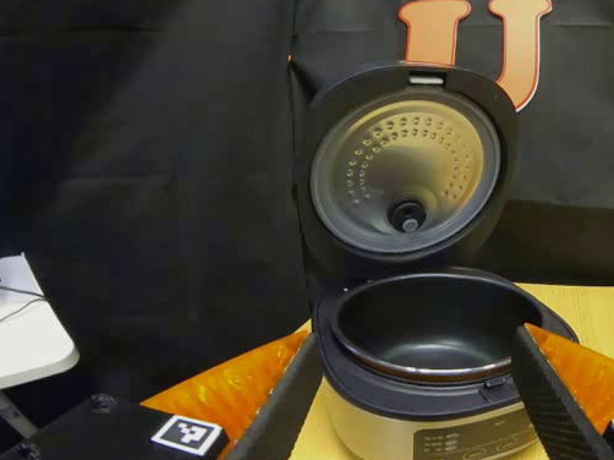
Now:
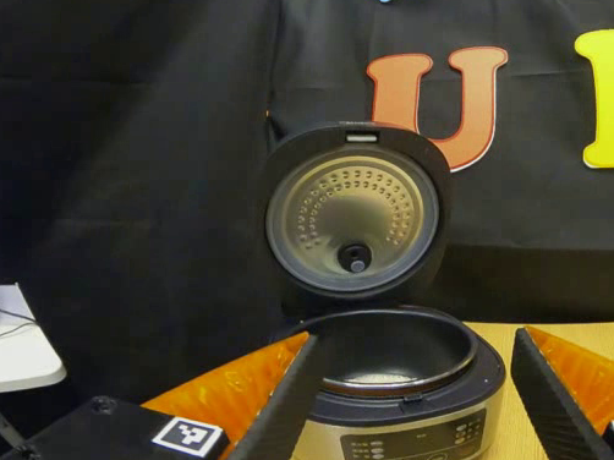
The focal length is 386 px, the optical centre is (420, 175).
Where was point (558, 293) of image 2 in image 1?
[600, 254]
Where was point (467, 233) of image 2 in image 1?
[513, 186]
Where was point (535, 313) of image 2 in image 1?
[575, 275]
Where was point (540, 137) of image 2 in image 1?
[585, 90]
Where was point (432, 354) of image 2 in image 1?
[492, 324]
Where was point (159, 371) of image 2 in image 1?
[180, 343]
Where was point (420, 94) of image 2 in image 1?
[457, 39]
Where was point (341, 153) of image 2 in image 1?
[401, 97]
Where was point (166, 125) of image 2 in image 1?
[181, 75]
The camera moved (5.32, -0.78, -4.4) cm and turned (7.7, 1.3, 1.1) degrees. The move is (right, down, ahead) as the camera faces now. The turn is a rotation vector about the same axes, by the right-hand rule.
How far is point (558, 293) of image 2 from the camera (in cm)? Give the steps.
Match in image 1: (600, 254)
Lens distortion: too large to triangulate
Depth by eye ~ 65.7 cm
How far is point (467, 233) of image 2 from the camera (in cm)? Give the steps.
Match in image 1: (513, 186)
Lens distortion: too large to triangulate
Depth by eye ~ 71.3 cm
